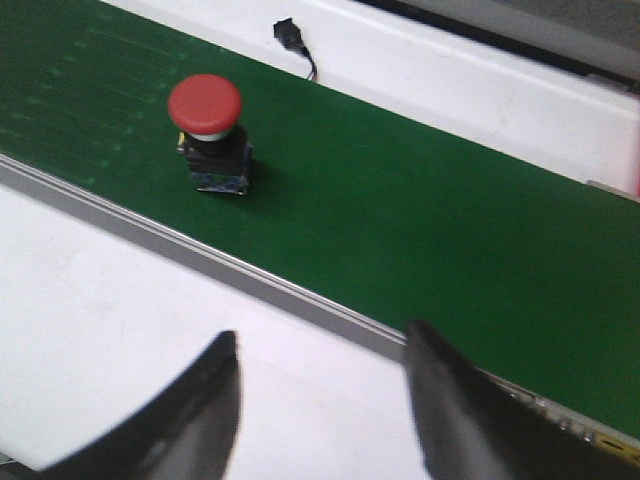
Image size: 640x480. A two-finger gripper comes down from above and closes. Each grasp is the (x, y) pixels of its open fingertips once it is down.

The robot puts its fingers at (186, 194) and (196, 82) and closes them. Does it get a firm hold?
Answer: Yes

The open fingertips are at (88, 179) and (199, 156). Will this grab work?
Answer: No

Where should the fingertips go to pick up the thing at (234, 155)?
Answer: [[161, 146], [264, 123]]

